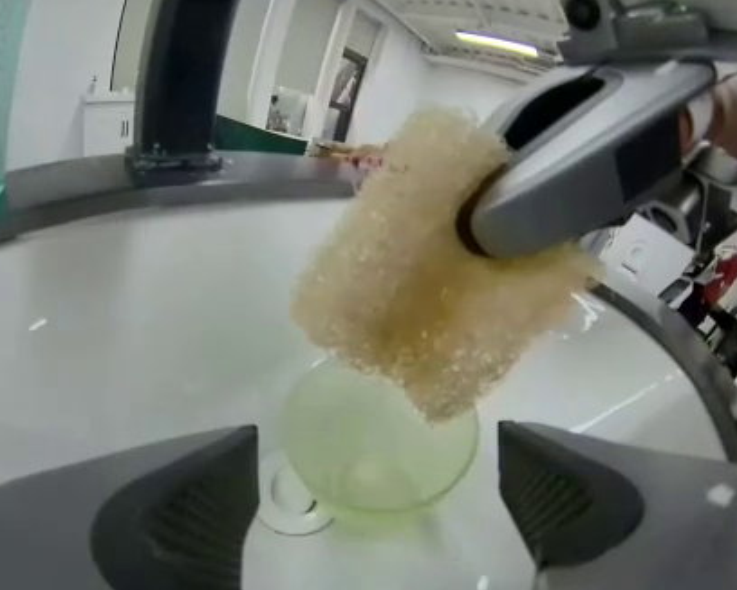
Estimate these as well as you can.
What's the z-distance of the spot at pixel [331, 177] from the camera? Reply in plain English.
Seen from the camera, the spot at pixel [331, 177] lies at a depth of 0.220 m.

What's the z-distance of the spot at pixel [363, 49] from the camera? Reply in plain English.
Seen from the camera, the spot at pixel [363, 49] lies at a depth of 3.513 m.

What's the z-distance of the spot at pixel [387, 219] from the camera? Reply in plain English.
Seen from the camera, the spot at pixel [387, 219] lies at a depth of 0.104 m.

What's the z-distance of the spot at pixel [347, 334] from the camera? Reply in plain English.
Seen from the camera, the spot at pixel [347, 334] lies at a depth of 0.111 m.

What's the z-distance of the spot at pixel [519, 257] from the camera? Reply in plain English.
Seen from the camera, the spot at pixel [519, 257] lies at a depth of 0.104 m.

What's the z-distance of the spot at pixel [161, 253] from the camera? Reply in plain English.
Seen from the camera, the spot at pixel [161, 253] lies at a depth of 0.118 m.

